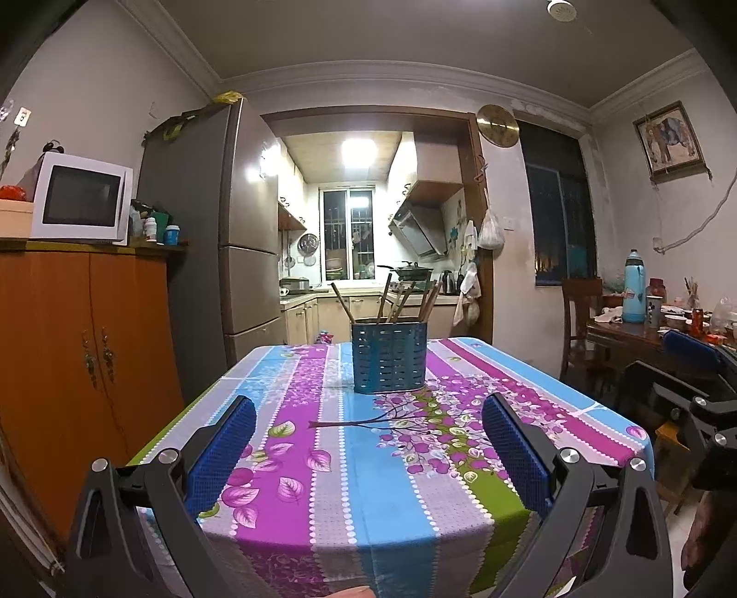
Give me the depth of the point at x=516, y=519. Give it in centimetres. 19.9cm
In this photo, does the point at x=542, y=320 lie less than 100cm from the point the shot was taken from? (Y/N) N
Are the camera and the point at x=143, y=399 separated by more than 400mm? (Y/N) Y
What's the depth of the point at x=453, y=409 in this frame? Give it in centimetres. 45.8cm
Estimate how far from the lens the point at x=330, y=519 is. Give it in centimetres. 22.6cm
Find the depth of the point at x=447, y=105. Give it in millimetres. 1555mm
